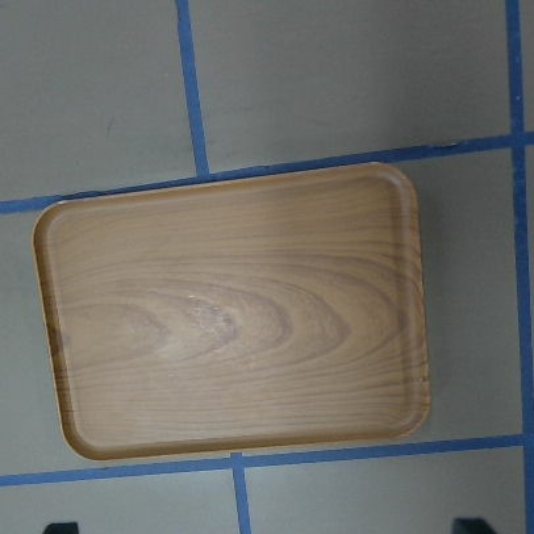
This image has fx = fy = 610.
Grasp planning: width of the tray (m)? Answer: roughly 0.308 m
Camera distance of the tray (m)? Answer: roughly 0.500 m
